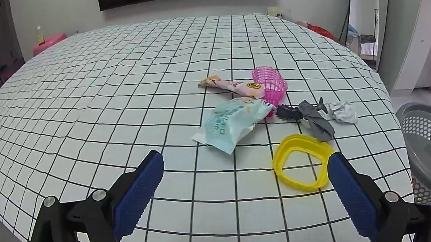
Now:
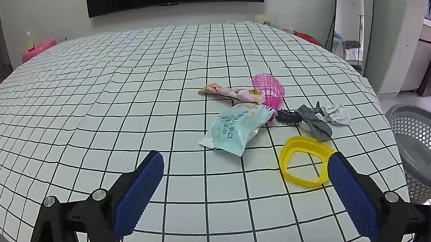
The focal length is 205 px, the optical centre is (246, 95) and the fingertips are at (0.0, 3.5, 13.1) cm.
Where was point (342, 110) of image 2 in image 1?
[348, 107]
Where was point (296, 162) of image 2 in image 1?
[293, 163]
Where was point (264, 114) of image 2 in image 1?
[261, 110]
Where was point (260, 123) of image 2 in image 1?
[257, 119]
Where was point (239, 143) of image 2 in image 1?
[230, 140]
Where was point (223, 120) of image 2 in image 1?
[216, 115]
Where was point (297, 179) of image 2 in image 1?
[292, 182]
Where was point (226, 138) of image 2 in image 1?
[218, 134]
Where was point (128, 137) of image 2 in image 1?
[124, 129]
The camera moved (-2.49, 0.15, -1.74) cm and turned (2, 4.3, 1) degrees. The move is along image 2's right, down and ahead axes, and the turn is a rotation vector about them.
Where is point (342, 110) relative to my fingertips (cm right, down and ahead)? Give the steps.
Match in image 1: (348, 107)
Lens distortion: significant, but it mostly cancels in the depth
Corrected for the turn = (348, 107) rotated by (-2, -4.3, -1) degrees = (330, 112)
Disparity in x = 330 − 342 = -12 px
Pixels from centre = 330 − 246 = 84 px
Depth = (focal length × move right − pixels from centre × move ahead) ÷ disparity = (205 × (-2.49) − 84 × (-1.74)) ÷ (-12) = (-510.45 − (-146.16)) ÷ (-12) = -364.29 ÷ (-12) = 30.4 cm
Right of the camera ≈ 15.5 cm
Down from the camera ≈ 2.4 cm
From the fingertips = (right, down, depth) − fingertips = (15.5, 2.4, 30.4) − (0.0, 3.5, 13.1) = (15.5, -1.1, 17.3) cm
If I closed now, would that point be between the fingertips? no
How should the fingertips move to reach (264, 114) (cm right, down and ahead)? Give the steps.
Match in image 1: (261, 110)
Lens distortion: small
Corrected for the turn = (261, 110) rotated by (-2, -4.3, -1) degrees = (246, 117)
Disparity in x = 246 − 264 = -18 px
Pixels from centre = 246 − 246 = 0 px
Depth = (focal length × move right − pixels from centre × move ahead) ÷ disparity = (205 × (-2.49) − 0 × (-1.74)) ÷ (-18) = (-510.45 − 0) ÷ (-18) = -510.45 ÷ (-18) = 28.4 cm
Right of the camera = (x − centre x) × depth ÷ focal length = (264 − 246) × 28.4 ÷ 205 = 2.5 cm
Down from the camera = (y − centre y) × depth ÷ focal length = (114 − 95) × 28.4 ÷ 205 = 2.6 cm
From the fingertips = (right, down, depth) − fingertips = (2.5, 2.6, 28.4) − (0.0, 3.5, 13.1) = (2.5, -0.9, 15.3) cm
If I closed now, would that point be between the fingertips? no
